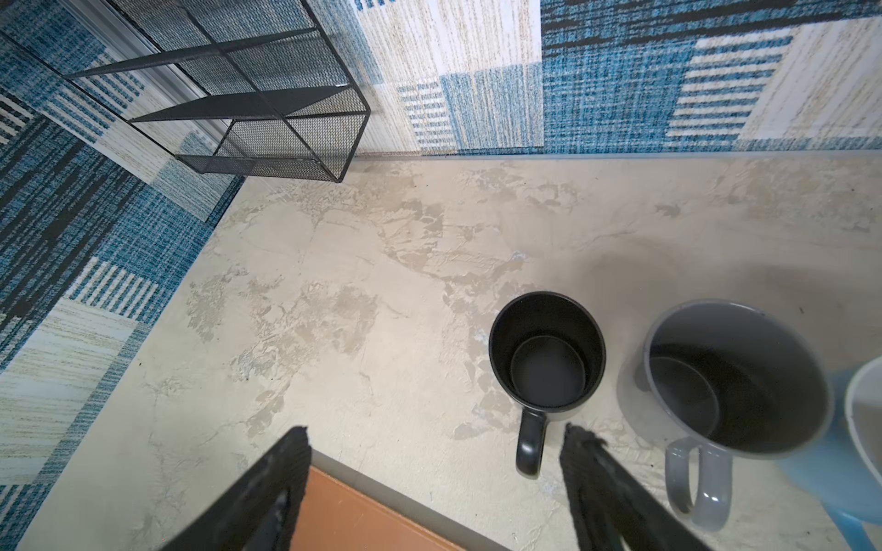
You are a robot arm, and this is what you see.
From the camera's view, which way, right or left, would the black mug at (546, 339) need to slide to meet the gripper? Left.
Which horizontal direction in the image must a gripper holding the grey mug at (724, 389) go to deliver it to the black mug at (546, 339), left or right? Left.
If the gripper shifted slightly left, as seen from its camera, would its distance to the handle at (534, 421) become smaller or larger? Larger.
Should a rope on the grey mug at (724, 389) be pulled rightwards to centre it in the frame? No.
